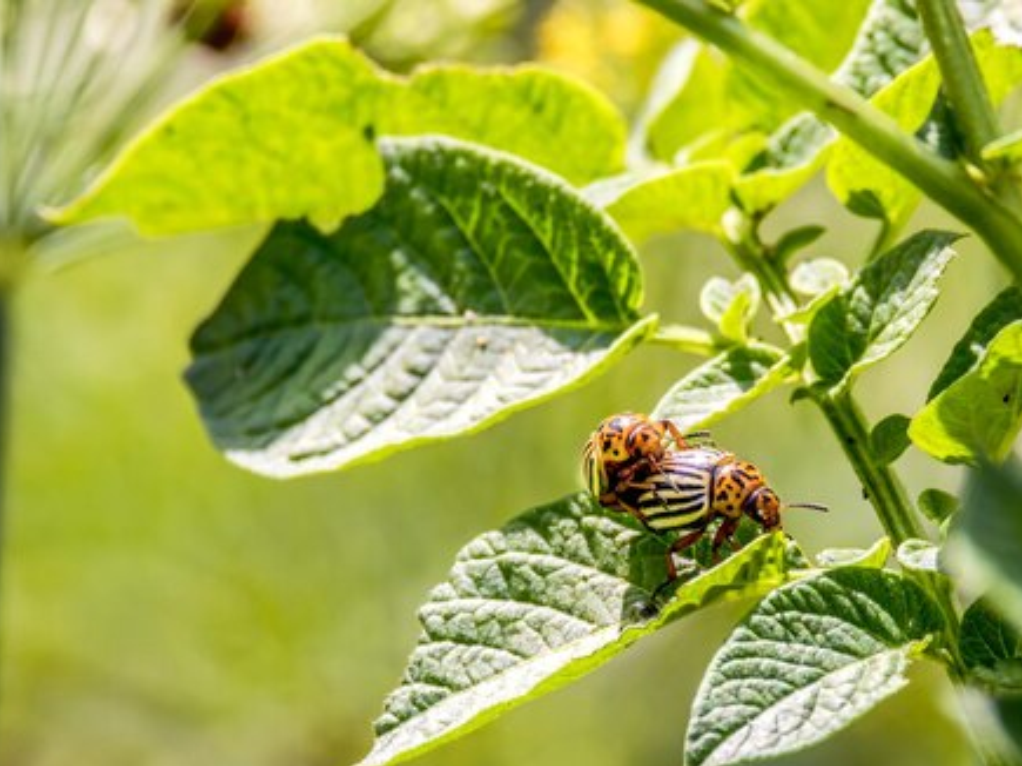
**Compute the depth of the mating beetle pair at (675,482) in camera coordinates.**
205 millimetres

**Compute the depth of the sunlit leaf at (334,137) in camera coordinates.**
206 millimetres

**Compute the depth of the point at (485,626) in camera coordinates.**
184 millimetres

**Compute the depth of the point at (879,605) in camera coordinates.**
178 millimetres

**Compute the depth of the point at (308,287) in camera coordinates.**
210 millimetres

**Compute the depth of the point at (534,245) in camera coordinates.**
202 millimetres

